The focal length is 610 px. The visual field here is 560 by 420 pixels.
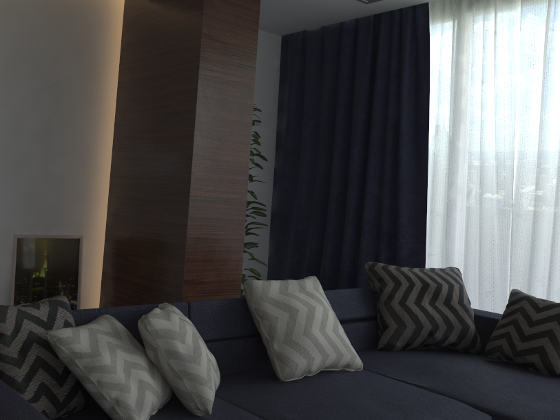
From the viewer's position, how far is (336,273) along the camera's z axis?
5009 millimetres

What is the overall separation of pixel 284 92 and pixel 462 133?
5.91 ft

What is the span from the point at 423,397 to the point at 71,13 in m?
3.46

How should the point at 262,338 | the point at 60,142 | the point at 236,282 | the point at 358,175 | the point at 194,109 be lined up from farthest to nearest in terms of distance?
the point at 358,175 > the point at 60,142 > the point at 236,282 > the point at 194,109 > the point at 262,338

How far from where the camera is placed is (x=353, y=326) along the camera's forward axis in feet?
10.6

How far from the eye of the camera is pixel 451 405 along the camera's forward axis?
2.49m

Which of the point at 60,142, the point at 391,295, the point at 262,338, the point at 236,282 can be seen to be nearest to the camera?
the point at 262,338

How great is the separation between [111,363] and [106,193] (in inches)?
110

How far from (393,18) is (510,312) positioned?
244 cm

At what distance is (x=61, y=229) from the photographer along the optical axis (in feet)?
14.2

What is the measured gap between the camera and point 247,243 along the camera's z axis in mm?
4573

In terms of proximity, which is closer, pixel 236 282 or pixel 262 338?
pixel 262 338

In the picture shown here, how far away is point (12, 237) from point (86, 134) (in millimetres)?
898

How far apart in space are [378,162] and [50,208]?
8.02ft

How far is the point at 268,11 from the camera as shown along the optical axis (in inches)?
188

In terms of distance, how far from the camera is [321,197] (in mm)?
5096

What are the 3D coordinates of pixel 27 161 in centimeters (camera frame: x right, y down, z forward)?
(-175, -33, 412)

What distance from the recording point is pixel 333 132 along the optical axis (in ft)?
16.6

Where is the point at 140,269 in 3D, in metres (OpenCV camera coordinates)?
(-0.93, 0.39, 4.05)

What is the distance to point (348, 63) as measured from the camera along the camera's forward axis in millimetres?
4916

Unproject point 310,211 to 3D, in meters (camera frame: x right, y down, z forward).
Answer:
(0.26, 0.01, 5.20)

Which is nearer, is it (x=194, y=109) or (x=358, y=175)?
(x=194, y=109)

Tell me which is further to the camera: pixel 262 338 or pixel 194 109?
pixel 194 109
